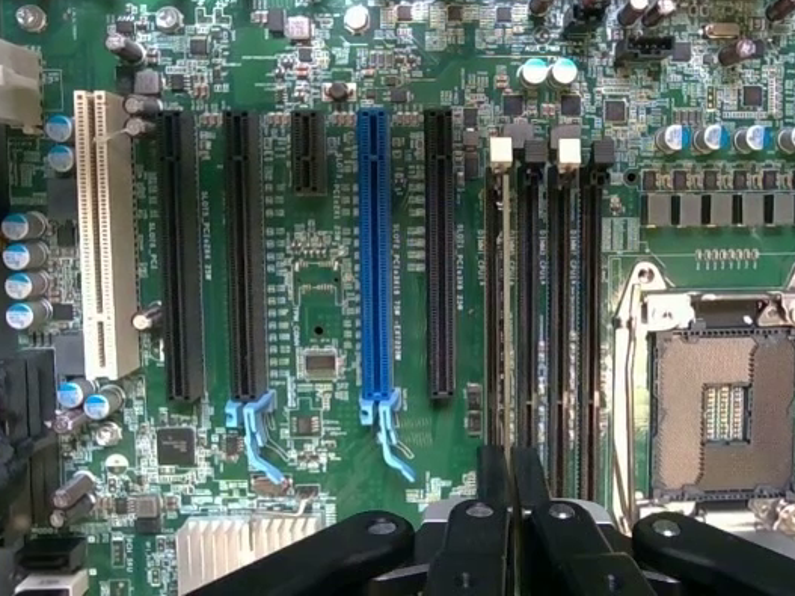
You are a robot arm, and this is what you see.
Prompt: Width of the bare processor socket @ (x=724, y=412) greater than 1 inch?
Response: Yes.

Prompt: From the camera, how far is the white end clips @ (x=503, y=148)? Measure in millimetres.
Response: Somewhere near 180 millimetres.

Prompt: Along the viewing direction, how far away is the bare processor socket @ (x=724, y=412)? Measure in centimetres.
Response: The bare processor socket @ (x=724, y=412) sits about 20.2 centimetres away.

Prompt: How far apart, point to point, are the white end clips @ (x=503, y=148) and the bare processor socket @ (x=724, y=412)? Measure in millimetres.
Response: Close to 118 millimetres.

